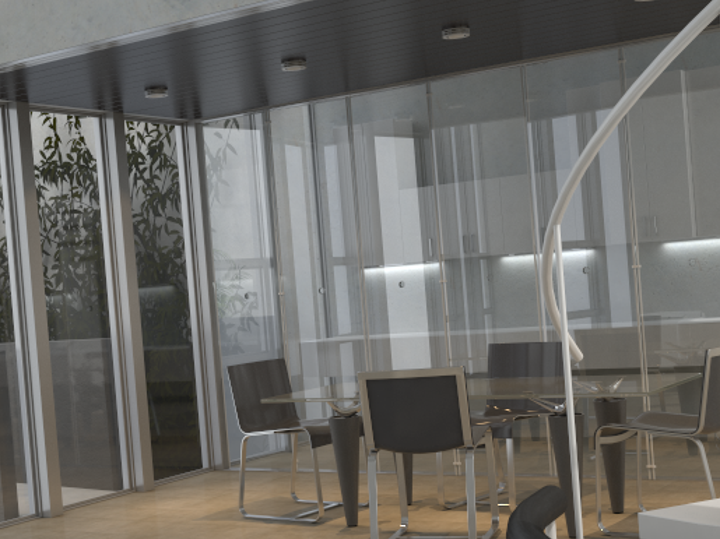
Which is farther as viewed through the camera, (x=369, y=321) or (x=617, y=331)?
(x=369, y=321)

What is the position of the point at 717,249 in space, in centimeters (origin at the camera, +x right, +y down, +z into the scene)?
(213, -12, 750)

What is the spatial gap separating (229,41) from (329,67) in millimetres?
1186

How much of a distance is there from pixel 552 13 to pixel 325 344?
10.6 feet

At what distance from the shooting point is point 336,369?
8907mm

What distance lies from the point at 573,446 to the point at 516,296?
5090mm

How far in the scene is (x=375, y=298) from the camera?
28.7 ft

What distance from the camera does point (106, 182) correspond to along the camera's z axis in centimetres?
873

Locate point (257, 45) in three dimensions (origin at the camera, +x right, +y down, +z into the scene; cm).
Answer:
(-56, -122, 678)

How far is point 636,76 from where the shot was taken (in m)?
7.69

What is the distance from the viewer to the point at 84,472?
27.3 feet

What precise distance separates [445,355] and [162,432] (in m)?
2.22

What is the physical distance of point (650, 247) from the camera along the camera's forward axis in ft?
25.2

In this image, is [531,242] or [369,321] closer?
[531,242]

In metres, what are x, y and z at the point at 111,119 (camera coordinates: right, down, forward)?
(-1.75, -1.06, 8.70)

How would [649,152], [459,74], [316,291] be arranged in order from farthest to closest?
[316,291] > [459,74] > [649,152]

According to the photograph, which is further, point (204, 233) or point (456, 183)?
point (204, 233)

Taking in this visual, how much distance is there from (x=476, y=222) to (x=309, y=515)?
2.29 meters

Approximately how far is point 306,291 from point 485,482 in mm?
1956

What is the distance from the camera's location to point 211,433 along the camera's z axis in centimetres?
949

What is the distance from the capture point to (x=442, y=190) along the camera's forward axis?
27.5ft

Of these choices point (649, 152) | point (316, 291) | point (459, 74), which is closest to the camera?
point (649, 152)

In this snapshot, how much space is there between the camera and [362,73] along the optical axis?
26.2 ft
